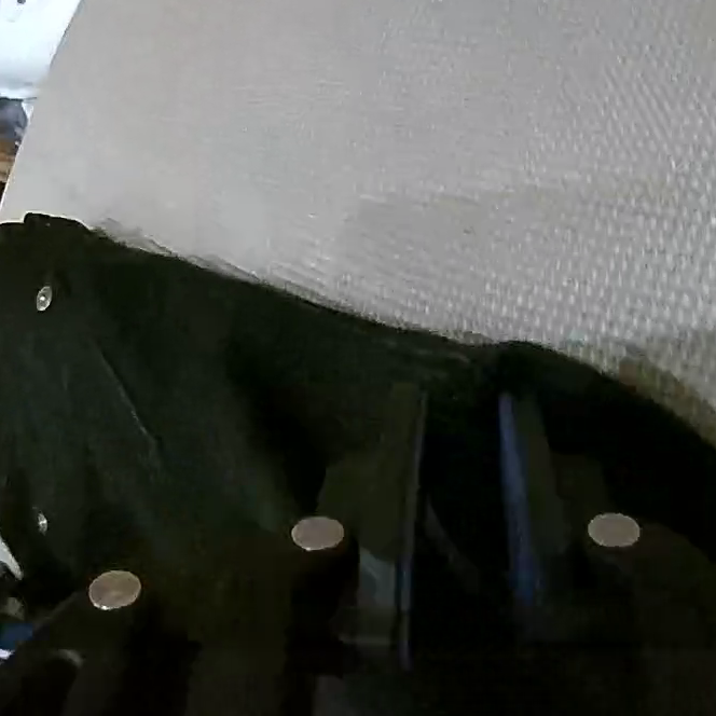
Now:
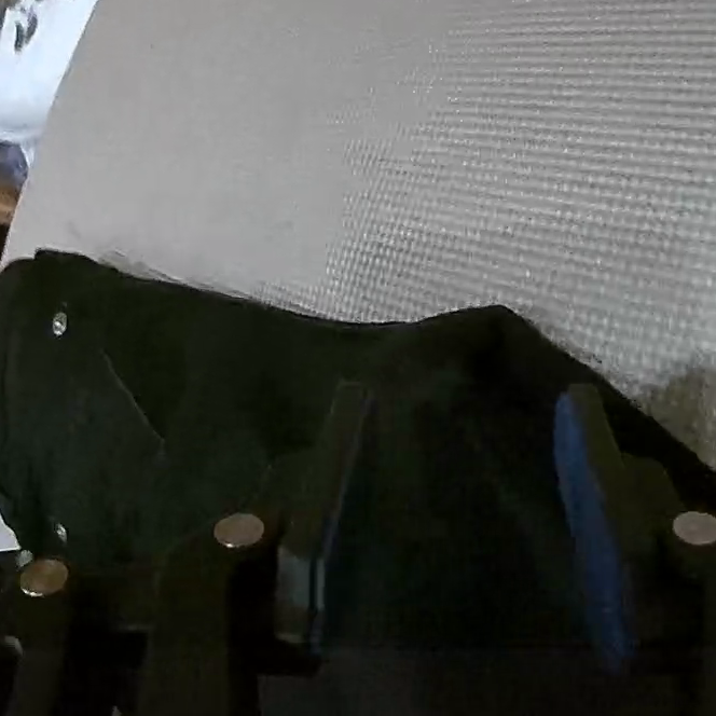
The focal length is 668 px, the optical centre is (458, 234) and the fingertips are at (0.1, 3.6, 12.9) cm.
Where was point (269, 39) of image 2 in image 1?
out of view
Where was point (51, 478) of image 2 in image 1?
[33, 463]
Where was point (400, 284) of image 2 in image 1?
[404, 250]
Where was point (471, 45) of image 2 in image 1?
[498, 2]
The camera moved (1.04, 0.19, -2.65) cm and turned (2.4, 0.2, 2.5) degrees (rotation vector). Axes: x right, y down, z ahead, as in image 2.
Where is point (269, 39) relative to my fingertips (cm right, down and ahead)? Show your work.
Same point in image 1: out of view, so can't triangulate
Depth: about 28.4 cm
Right of the camera: about -8.6 cm
Down from the camera: about -8.8 cm
From the fingertips = (right, down, depth) - fingertips = (-8.6, -8.8, 28.4) - (0.1, 3.6, 12.9) = (-8.7, -12.4, 15.5) cm
Is that point where the fingertips would close? no
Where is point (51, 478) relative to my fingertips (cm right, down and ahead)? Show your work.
Same point in image 1: (33, 463)
Lens distortion: large, but it has little effect on this depth
Without the rotation = (33, 463) rotated by (-2.4, -0.2, -2.5) degrees = (34, 514)
Parallax in y = 514 - 478 = 36 px
Pixels from centre = 514 - 234 = 280 px
Depth = (focal length * move down - pixels from centre * move ahead) / parallax = (668 * 0.19 - 280 * (-2.65)) / 36 = (126.92 - (-742)) / 36 = 868.92 / 36 = 24.1 cm
Right of the camera: about -18.1 cm
Down from the camera: about 10.8 cm
From the fingertips = (right, down, depth) - fingertips = (-18.1, 10.8, 24.1) - (0.1, 3.6, 12.9) = (-18.2, 7.2, 11.2) cm
Is that point where the fingertips would close? no
